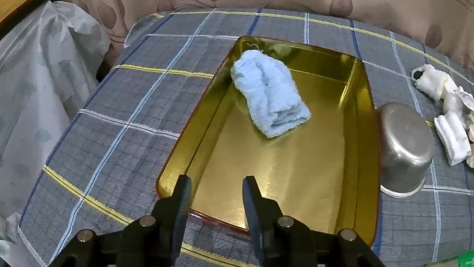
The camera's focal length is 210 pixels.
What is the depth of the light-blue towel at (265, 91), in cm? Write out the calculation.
Actual span ≈ 6.0 cm
Edges: (246, 101), (292, 78)
Span in the image = √((292 - 246)² + (101 - 78)²) = 51 px
Depth = focal length × actual span / span in the image = 210 × 6.0 / 51 = 24.7 cm
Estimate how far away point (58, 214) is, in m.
0.186
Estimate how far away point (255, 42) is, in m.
0.274
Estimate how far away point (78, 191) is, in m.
0.205
